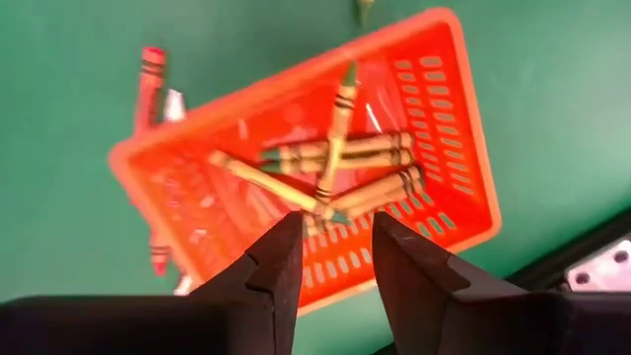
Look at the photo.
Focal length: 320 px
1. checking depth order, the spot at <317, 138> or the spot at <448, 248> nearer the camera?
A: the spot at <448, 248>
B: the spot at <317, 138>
A
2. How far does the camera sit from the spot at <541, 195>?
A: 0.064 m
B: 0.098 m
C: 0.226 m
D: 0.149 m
C
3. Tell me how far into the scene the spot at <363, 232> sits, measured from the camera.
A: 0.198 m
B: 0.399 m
A
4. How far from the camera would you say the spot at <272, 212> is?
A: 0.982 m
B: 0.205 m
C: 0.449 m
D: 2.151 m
B
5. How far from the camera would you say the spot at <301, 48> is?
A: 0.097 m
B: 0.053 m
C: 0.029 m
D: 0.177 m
D
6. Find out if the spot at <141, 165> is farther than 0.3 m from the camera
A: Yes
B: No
B
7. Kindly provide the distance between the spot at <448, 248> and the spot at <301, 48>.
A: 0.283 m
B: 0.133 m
B
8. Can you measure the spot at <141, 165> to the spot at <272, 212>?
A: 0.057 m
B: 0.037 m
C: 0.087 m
C
